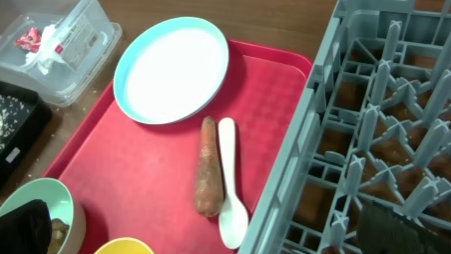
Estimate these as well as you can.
Point to the sausage stick. Write unknown for anything that's not in the picture. Answer: (208, 181)
